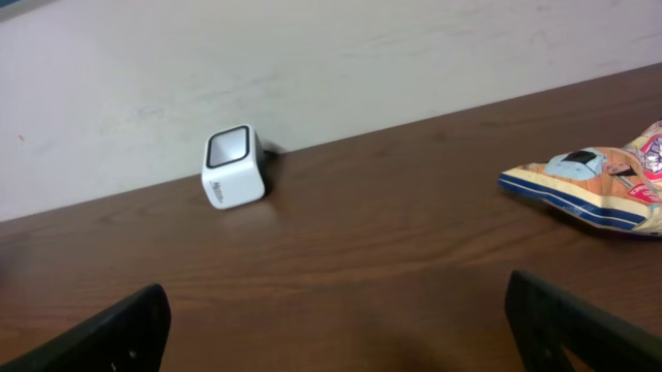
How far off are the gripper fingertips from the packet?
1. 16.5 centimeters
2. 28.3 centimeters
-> 2. 28.3 centimeters
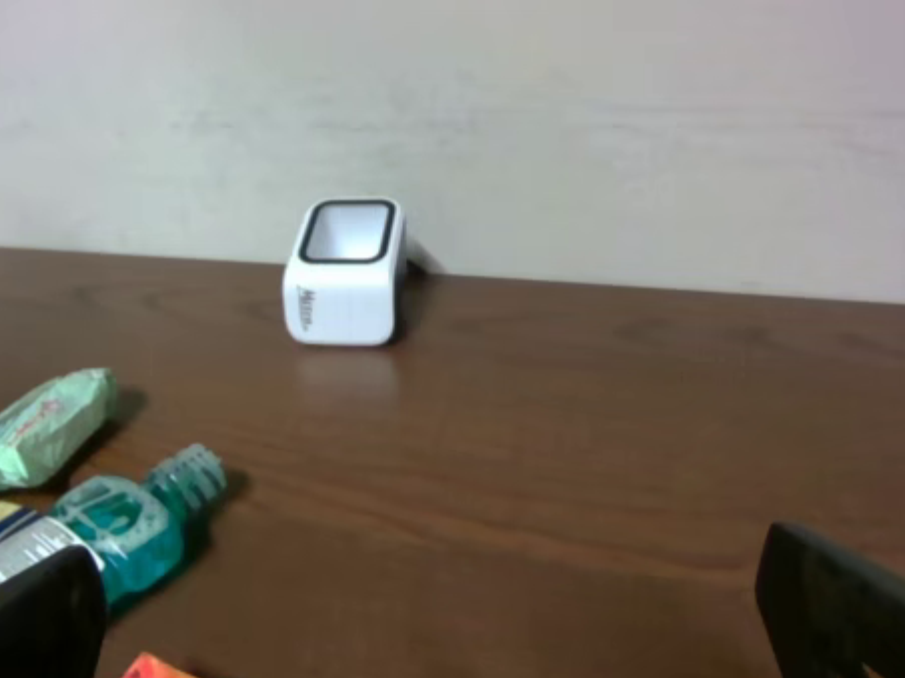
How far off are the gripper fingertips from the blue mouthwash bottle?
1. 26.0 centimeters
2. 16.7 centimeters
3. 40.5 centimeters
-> 1. 26.0 centimeters
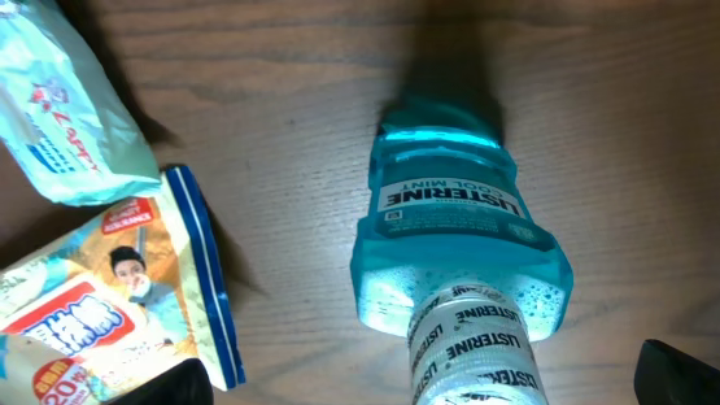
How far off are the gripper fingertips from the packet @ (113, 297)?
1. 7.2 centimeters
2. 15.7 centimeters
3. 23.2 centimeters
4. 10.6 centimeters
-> 3. 23.2 centimeters
